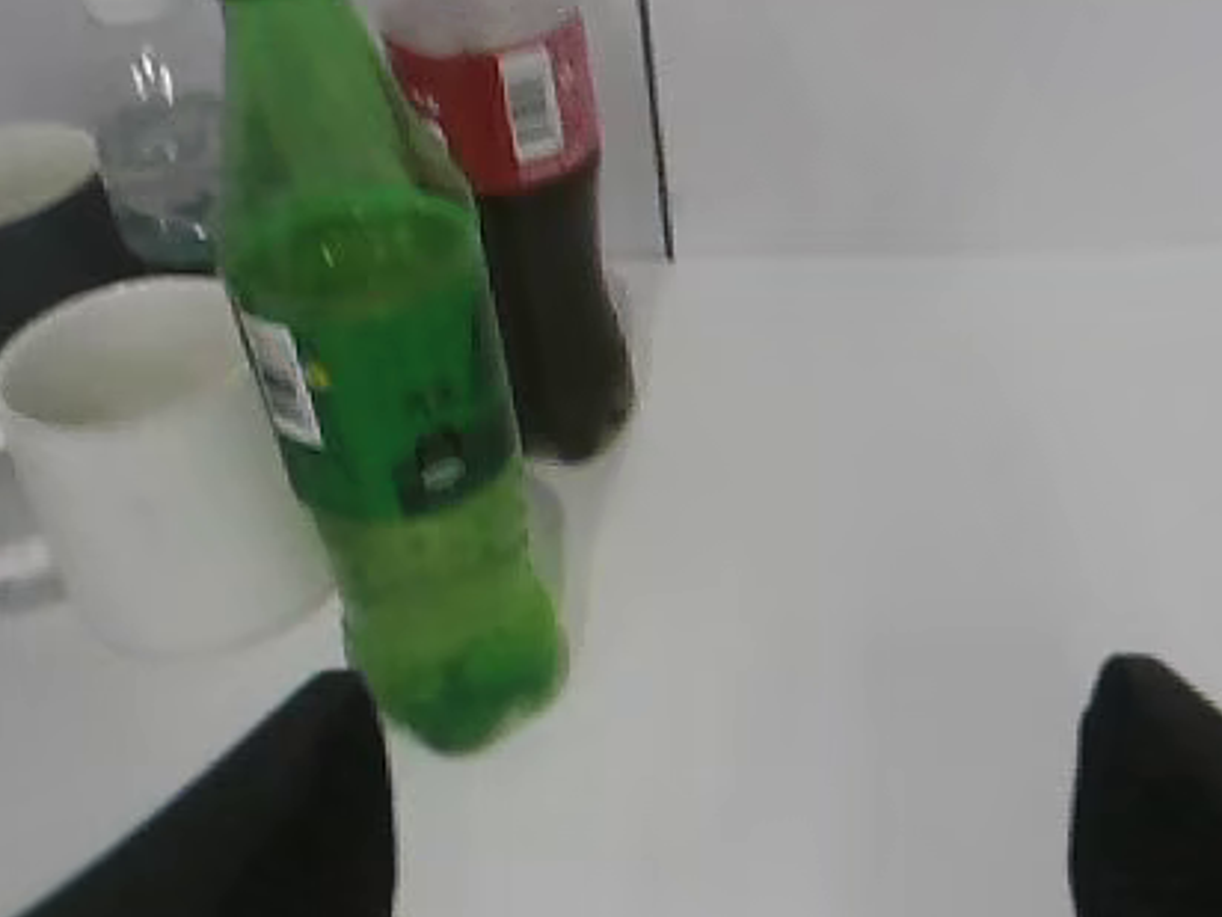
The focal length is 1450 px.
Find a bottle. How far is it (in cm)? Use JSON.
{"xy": [348, 218], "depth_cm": 29.0}
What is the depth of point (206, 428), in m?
0.389
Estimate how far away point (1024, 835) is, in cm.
37.9
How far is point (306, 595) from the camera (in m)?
0.442
